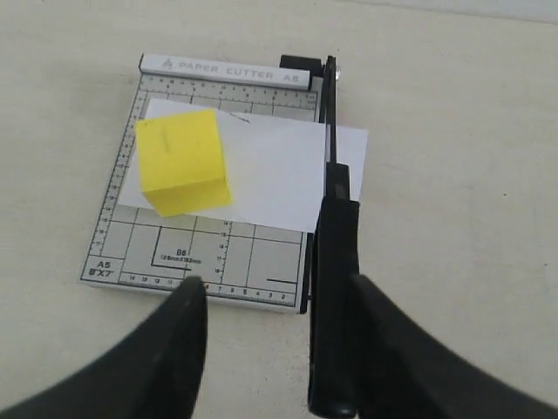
fingertip distance (the paper at (274, 154)): 26.7cm
the yellow cube at (180, 161) L-R distance from jaws: 6.8cm to the left
